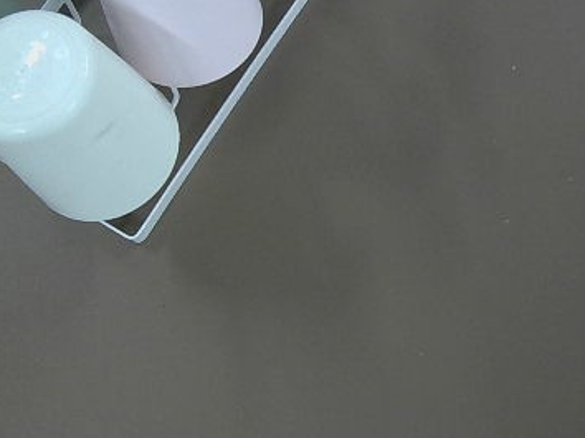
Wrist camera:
the spot at pixel (x=382, y=410) distance from lens (metres):
0.427
the spot at pixel (x=22, y=346) distance from lens (metres):
0.452
the spot at pixel (x=478, y=85) distance from lens (metres):
0.457
the spot at pixel (x=207, y=133) distance from lens (metres):
0.463
the spot at pixel (x=139, y=295) distance from lens (metres):
0.452
the spot at pixel (x=235, y=331) distance from lens (metres):
0.443
the spot at pixel (x=14, y=275) depth value (metres):
0.460
